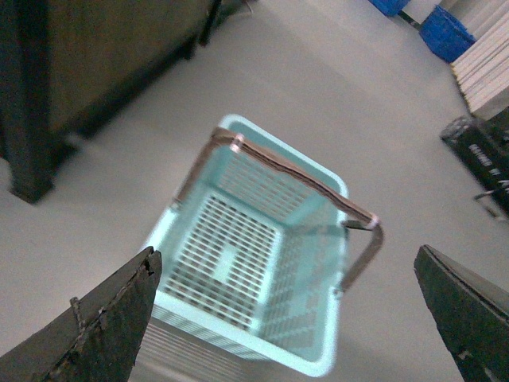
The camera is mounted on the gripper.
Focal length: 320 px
Measured from the fingertips, the handle at [223, 137] is 32cm away.
